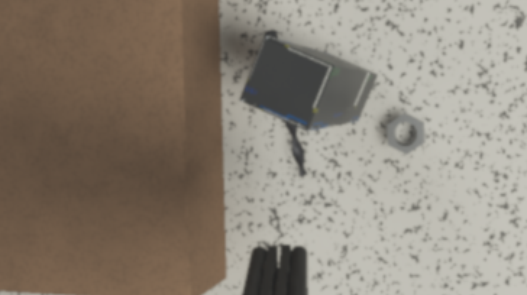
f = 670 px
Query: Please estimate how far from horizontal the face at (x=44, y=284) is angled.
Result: approximately 0°
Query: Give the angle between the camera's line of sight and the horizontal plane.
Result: approximately 71°
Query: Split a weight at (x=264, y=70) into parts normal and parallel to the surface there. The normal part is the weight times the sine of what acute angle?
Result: approximately 90°
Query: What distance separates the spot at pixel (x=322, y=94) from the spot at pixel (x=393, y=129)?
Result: approximately 7.0 cm
